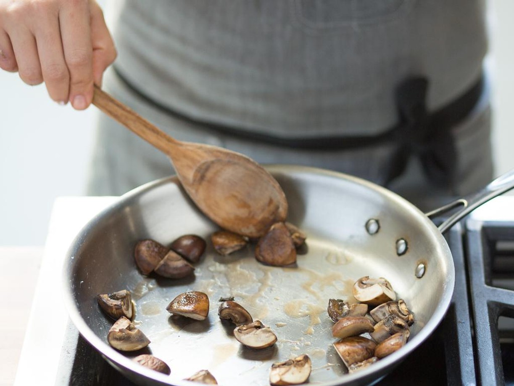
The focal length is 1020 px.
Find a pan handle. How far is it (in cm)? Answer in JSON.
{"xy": [502, 185], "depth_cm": 80.4}
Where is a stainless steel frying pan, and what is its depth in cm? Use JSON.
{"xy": [270, 291], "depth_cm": 81.5}
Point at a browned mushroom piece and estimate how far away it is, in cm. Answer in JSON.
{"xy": [373, 291], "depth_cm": 79.4}
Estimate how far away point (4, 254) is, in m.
0.847
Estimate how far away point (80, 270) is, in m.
0.777
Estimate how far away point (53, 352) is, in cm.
74.5
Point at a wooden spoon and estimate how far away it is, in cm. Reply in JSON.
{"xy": [211, 175], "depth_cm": 84.9}
